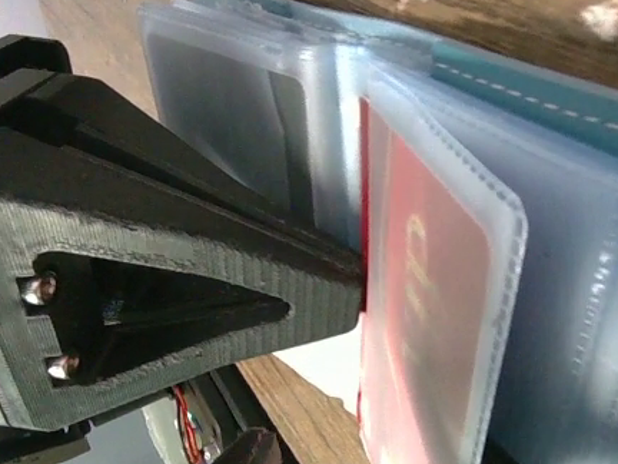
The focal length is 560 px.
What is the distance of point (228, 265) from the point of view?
4.30 inches

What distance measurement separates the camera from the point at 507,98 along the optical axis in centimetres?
7.2

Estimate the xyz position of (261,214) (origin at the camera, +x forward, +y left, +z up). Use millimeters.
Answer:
(118, 10, 4)

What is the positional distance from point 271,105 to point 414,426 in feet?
0.227

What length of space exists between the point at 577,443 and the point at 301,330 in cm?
6.2

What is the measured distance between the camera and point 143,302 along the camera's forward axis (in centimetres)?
14.1

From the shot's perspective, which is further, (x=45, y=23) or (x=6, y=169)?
(x=45, y=23)

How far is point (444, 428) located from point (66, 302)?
0.080 meters

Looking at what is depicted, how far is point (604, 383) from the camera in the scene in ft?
0.220

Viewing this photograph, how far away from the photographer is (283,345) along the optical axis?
0.125 meters

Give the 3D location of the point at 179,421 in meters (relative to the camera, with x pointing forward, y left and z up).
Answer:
(0.412, 0.095, -0.139)

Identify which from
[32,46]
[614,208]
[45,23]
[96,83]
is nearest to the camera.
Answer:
[614,208]

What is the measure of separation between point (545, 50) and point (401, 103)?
22 mm

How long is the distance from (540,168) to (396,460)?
71 millimetres

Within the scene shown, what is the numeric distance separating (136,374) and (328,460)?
100mm

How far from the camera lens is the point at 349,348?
0.139 m

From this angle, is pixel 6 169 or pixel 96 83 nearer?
pixel 6 169

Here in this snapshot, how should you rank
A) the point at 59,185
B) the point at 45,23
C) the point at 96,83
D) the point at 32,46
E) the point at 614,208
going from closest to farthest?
1. the point at 614,208
2. the point at 59,185
3. the point at 96,83
4. the point at 32,46
5. the point at 45,23

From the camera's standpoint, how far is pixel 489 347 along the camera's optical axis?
0.202 ft

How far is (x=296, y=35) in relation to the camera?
11.0 cm

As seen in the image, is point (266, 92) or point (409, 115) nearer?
point (409, 115)

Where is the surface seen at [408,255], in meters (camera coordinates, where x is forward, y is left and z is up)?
(0.088, -0.016, -0.004)

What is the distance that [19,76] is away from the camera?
5.01 inches
